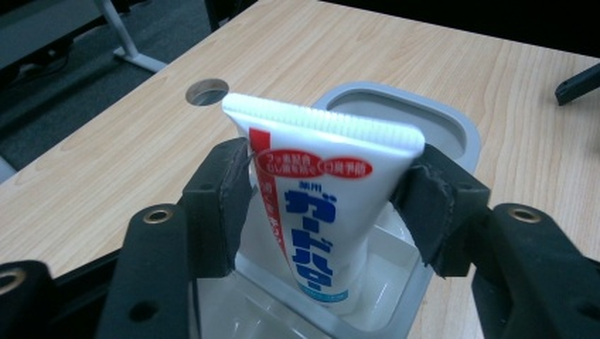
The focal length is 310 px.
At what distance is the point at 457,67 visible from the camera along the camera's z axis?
349 mm

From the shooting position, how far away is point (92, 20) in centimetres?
148.5

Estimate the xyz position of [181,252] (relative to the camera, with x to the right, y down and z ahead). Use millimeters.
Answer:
(-24, 16, 61)

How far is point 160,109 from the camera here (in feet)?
1.12

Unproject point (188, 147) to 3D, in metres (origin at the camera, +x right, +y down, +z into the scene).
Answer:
(-0.110, -0.022, 0.303)

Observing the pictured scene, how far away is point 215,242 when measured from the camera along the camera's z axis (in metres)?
0.08

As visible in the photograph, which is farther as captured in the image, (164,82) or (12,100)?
(12,100)

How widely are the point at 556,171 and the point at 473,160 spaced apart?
7.42 inches

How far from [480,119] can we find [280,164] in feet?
0.90

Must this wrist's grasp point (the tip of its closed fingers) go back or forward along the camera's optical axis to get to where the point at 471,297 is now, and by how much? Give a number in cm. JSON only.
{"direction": "forward", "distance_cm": 8.7}

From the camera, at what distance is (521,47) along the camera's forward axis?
0.36 metres

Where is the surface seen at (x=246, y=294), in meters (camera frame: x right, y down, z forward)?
(-0.036, 0.083, 0.205)

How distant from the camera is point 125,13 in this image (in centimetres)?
201.7

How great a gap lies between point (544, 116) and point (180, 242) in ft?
1.16

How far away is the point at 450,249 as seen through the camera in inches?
3.12

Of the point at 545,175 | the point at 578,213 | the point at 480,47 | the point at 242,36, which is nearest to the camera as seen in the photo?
the point at 578,213

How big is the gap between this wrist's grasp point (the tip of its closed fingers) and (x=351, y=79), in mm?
263

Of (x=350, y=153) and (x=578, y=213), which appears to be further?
(x=578, y=213)

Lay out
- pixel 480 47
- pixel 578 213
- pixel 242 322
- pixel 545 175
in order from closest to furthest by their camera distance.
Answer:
1. pixel 242 322
2. pixel 578 213
3. pixel 545 175
4. pixel 480 47

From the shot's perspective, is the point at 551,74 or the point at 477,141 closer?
the point at 477,141

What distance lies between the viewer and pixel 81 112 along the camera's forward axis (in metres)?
1.43

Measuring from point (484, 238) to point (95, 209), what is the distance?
0.965ft

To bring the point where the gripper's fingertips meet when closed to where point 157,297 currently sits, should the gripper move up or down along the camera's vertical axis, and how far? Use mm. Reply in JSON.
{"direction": "down", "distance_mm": 19}

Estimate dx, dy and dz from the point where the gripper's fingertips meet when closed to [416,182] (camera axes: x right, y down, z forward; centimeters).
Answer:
(2.5, 0.2, -2.1)

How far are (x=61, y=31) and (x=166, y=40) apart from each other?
50.6 cm

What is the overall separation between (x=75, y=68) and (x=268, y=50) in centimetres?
177.7

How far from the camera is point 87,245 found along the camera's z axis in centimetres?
24.4
